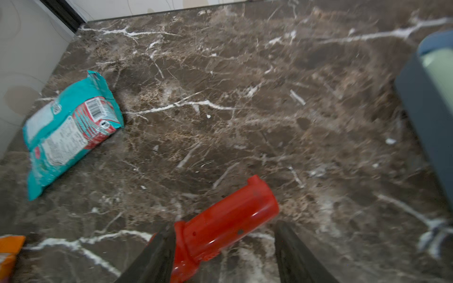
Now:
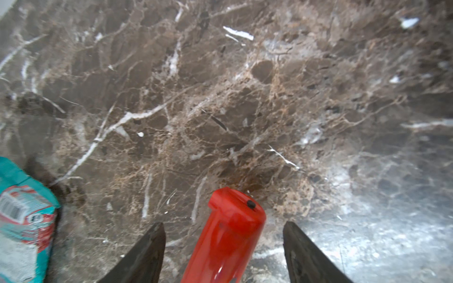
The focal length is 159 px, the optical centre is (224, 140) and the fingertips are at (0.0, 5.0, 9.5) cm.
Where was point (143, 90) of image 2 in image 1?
[225, 94]
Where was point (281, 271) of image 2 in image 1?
[261, 253]
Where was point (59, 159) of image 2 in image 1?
[139, 101]
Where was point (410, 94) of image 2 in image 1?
[382, 177]
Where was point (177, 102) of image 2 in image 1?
[243, 111]
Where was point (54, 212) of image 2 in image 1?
[117, 128]
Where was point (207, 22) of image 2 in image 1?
[283, 83]
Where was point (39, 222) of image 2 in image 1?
[104, 128]
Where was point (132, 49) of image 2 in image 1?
[230, 71]
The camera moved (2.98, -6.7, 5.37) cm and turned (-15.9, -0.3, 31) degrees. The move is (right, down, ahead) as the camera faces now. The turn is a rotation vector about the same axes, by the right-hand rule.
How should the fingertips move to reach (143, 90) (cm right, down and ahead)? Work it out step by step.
Same point in image 1: (225, 94)
Lens distortion: small
With the camera's turn undone = (225, 94) rotated by (15.9, 0.3, -31) degrees = (186, 50)
Parallax in x = 186 - 143 = 43 px
Pixels from centre = 186 - 224 = -38 px
Depth = (focal length * move right - pixels from centre * move ahead) / parallax = (159 * 2.98 - (-38) * 5.37) / 43 = (473.82 - (-204.06)) / 43 = 677.88 / 43 = 15.8 cm
Right of the camera ~ -8.1 cm
Down from the camera ~ -4.7 cm
Offset = (right, down, depth) - fingertips = (-8.1, -4.7, 15.8) - (0.0, 5.0, 9.5) = (-8.1, -9.7, 6.3) cm
Between the fingers? no
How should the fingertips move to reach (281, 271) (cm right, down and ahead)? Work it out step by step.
Same point in image 1: (261, 253)
Lens distortion: small
With the camera's turn undone = (261, 253) rotated by (15.9, 0.3, -31) degrees = (294, 169)
Parallax in y = 169 - 271 = -102 px
Pixels from centre = 169 - 140 = 29 px
Depth = (focal length * move down - pixels from centre * move ahead) / parallax = (159 * (-6.7) - 29 * 5.37) / (-102) = (-1065.3 - 155.73) / (-102) = -1221.03 / (-102) = 12.0 cm
Right of the camera ~ 4.3 cm
Down from the camera ~ 9.3 cm
Offset = (right, down, depth) - fingertips = (4.3, 9.3, 12.0) - (0.0, 5.0, 9.5) = (4.3, 4.3, 2.5) cm
Between the fingers? no
